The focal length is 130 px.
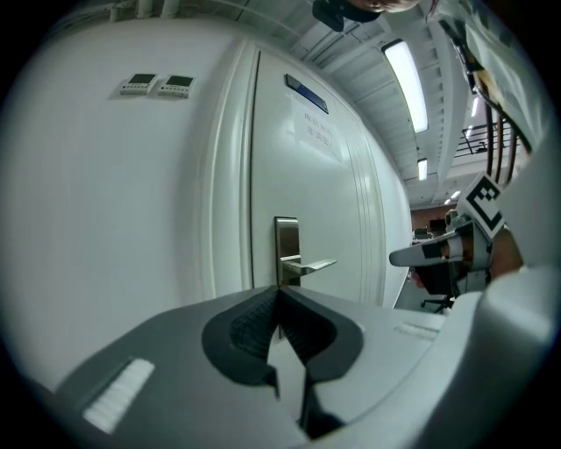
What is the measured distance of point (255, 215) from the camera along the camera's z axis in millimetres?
286

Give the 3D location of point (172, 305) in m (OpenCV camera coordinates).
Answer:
(-0.190, 0.144, 0.175)

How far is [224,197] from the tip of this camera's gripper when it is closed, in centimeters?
20.2

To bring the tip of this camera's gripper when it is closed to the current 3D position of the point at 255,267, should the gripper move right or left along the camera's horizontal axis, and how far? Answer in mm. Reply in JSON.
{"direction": "left", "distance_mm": 60}

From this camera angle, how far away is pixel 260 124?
313mm

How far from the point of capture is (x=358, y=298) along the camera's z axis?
1.767 ft

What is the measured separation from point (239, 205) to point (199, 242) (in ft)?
0.352

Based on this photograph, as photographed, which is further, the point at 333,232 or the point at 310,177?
the point at 333,232

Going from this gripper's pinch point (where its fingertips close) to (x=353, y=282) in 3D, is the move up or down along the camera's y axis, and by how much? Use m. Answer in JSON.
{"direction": "down", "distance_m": 0.203}

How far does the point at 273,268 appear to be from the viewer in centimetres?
29.7

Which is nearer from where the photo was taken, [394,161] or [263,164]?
[263,164]

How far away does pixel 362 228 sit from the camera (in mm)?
588

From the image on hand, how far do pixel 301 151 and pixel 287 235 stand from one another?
277 millimetres

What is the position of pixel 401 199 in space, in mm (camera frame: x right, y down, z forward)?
(1966, -406, 1687)

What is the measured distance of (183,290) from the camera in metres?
0.191

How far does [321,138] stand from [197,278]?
600mm

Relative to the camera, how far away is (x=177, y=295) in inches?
7.20

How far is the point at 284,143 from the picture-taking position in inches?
13.89

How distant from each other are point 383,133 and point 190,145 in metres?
2.338

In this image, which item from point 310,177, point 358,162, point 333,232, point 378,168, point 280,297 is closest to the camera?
point 280,297

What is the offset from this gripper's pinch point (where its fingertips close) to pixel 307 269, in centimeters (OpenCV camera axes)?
(5.1, 4.4, 16.3)

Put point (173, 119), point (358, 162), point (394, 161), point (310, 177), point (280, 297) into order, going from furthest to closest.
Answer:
point (394, 161)
point (358, 162)
point (310, 177)
point (173, 119)
point (280, 297)

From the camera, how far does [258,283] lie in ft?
0.898

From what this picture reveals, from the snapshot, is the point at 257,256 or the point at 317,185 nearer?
the point at 257,256

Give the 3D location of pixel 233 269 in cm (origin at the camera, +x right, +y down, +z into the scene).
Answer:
(-8.9, 8.7, 24.0)

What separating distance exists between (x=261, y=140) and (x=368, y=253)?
706mm

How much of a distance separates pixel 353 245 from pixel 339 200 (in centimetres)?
20.4
